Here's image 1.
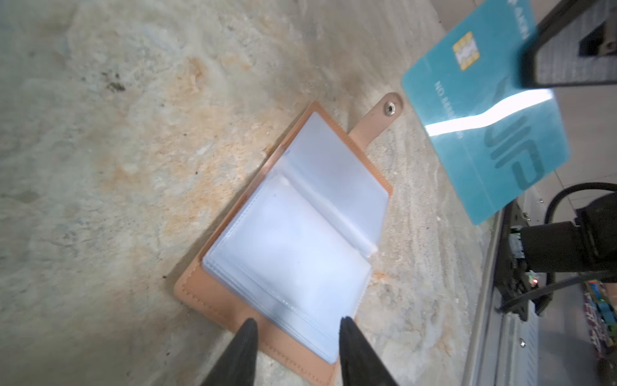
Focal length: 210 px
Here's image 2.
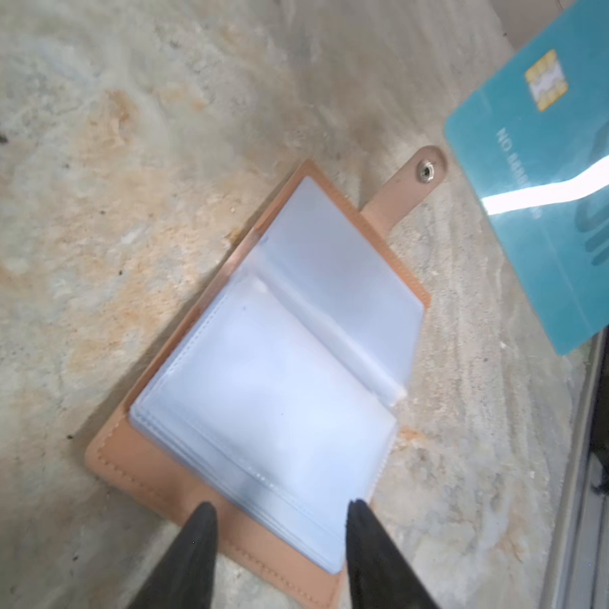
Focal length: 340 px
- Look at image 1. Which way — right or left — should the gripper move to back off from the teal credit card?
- left
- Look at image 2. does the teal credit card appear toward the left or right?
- right
